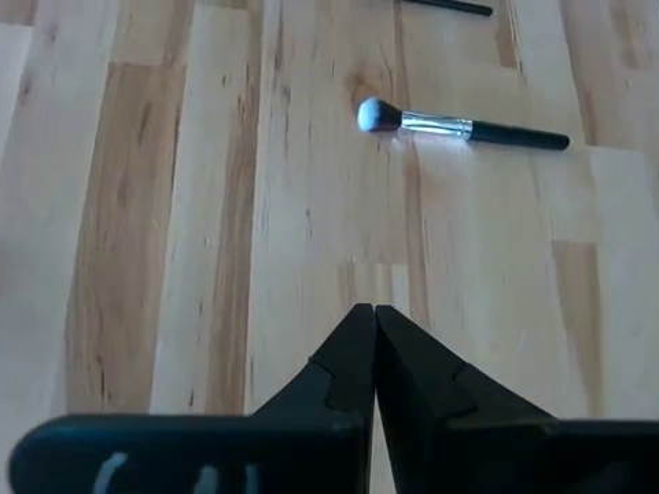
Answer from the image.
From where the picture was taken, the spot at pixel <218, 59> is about 10.9in away.
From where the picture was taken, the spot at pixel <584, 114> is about 12.2in away.
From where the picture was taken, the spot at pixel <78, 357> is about 8.5in away.
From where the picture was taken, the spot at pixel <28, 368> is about 8.3in away.
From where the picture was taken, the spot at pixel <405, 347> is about 3.2in away.
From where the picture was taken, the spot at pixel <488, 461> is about 1.9in away.
